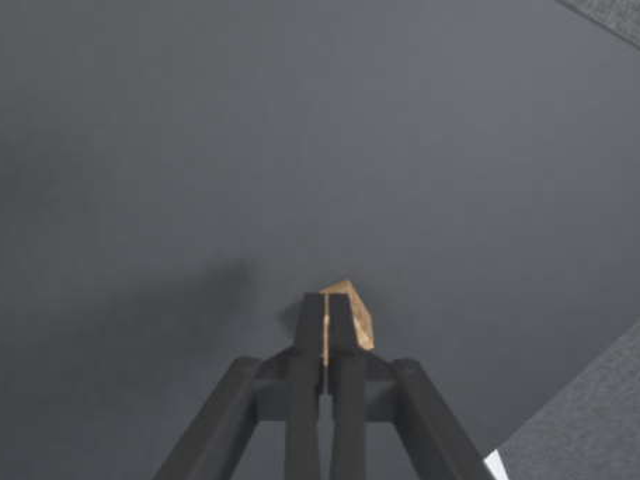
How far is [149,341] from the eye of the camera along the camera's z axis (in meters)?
0.263

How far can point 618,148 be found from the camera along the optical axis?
0.191 m

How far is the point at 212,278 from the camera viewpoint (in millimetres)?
237

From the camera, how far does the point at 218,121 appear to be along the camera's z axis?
19.6 cm

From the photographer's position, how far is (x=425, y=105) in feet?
0.615

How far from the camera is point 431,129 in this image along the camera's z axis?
0.631ft

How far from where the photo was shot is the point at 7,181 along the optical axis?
0.216 metres

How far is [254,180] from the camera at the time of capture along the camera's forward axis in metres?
0.208

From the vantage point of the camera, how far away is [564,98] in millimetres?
183
